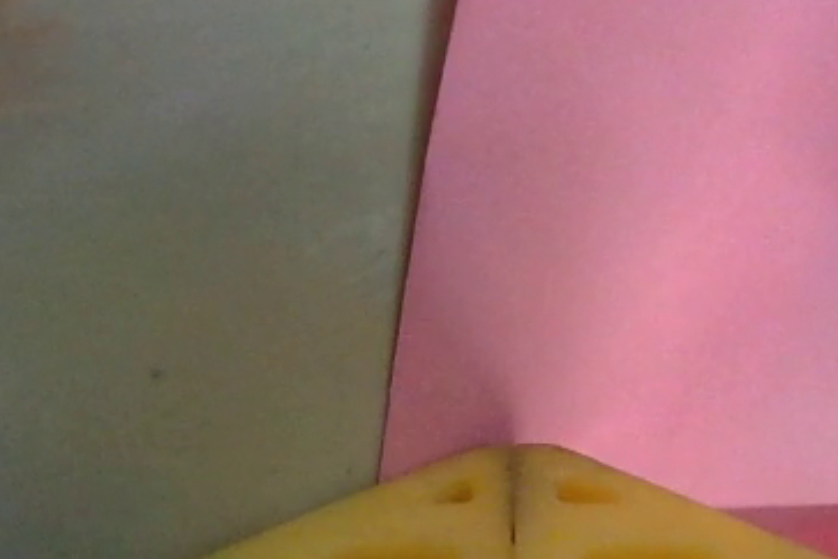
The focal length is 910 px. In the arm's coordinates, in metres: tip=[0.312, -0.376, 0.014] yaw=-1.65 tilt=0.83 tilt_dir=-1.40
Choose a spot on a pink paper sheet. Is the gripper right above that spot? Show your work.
Pink paper sheet: at (751, 58)
Spot straight below the gripper: (513, 435)
Error right in the picture ≈ 0.029 m
Error up in the picture ≈ 0.036 m
Picture right, in the arm's axes = (cos(yaw), sin(yaw)) = (cos(-1.65), sin(-1.65)) = (-0.079, -0.997)
Picture up, in the arm's axes = (-sin(yaw), cos(yaw)) = (0.997, -0.079)
Move = error right × picture right + error up × picture up = 0.029 × (-0.079, -0.997) + 0.036 × (0.997, -0.079) = (0.034, -0.032) m
New position = tip + move = (0.312, -0.376) + (0.034, -0.032) = (0.346, -0.408) m
Length of the move = √(0.034² + (-0.032)²) = 0.047 m
Lined up (within 0.02 m)? 0.047 ≥ 0.02, so no
